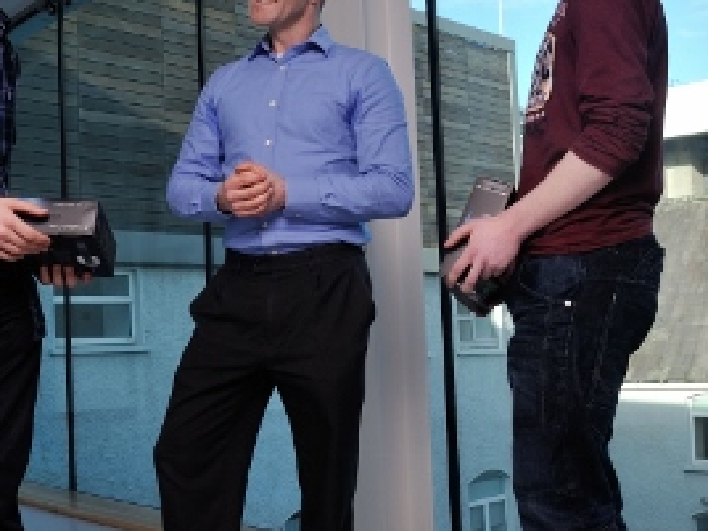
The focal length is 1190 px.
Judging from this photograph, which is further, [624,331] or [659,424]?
[659,424]

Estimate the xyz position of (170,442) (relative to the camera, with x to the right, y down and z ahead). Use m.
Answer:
(-0.36, 0.35, 2.33)

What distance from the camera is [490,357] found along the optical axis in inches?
147

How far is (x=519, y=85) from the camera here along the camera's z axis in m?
3.62

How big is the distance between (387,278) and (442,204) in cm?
46

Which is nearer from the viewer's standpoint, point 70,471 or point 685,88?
point 685,88

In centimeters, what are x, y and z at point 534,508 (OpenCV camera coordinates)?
(27, 36, 179)

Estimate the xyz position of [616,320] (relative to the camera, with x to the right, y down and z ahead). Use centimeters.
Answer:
(38, 8, 177)

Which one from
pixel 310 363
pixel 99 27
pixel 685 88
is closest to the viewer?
pixel 310 363

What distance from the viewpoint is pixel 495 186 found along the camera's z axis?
183 centimetres

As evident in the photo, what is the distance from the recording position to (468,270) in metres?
1.73

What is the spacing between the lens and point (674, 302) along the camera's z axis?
3211 mm

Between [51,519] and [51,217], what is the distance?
3520 mm

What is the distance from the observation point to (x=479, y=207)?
182 centimetres

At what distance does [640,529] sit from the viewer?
3.24 metres

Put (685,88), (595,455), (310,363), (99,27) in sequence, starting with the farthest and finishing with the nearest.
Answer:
(99,27) → (685,88) → (310,363) → (595,455)

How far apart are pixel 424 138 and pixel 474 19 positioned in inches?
15.7

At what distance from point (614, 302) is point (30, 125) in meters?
5.12

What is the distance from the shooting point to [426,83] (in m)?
3.82

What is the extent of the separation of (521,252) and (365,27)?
184 cm

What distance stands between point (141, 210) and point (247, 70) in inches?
119

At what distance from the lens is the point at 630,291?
1.78 m

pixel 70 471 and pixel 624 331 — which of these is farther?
pixel 70 471
